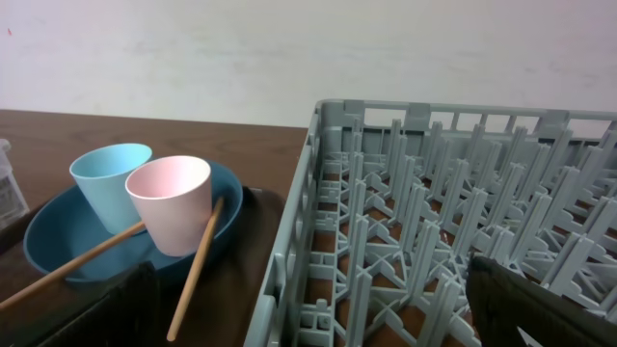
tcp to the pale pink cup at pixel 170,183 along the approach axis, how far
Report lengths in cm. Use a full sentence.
Along the tool axis, the pale pink cup at pixel 170,183 sits beyond the tool tip by 22.1 cm.
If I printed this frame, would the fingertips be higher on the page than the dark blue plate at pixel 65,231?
No.
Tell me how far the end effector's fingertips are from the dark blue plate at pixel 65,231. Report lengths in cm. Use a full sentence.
The straight-line distance between the gripper tips and the dark blue plate at pixel 65,231 is 33.8 cm.
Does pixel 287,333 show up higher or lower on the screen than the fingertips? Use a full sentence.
In the image, pixel 287,333 appears lower than the fingertips.
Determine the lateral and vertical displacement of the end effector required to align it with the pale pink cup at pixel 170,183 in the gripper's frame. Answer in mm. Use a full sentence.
It's 144 mm left and 76 mm down in the gripper's frame.
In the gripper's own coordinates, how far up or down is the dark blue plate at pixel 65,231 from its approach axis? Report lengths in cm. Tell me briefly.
Shift 11.8 cm down.
